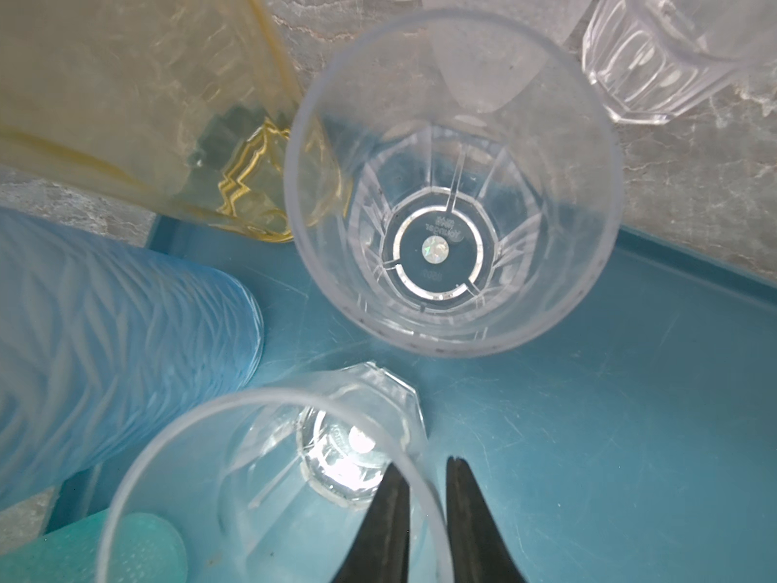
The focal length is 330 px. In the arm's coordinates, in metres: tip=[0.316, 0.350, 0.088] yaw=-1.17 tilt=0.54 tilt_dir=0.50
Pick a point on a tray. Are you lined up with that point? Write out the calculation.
Tray: at (680, 442)
Where the gripper would land: (430, 406)
Offset right in the image: about 0.124 m
Offset up in the image: about -0.017 m
Image right, in the arm's axes = (cos(yaw), sin(yaw)) = (cos(-1.17), sin(-1.17)) = (0.390, -0.921)
Image up, in the arm's axes = (-sin(yaw), cos(yaw)) = (0.921, 0.390)
Move = offset right * image right + offset up * image up = 0.124 * (0.390, -0.921) + (-0.017) * (0.921, 0.390) = (0.033, -0.121) m
Goal = tip + move = (0.316, 0.350) + (0.033, -0.121) = (0.349, 0.229) m
Distance to move = sqrt(0.033^2 + (-0.121)^2) = 0.125 m
Lined up (within 0.02 m)? 0.125 >= 0.02, so no
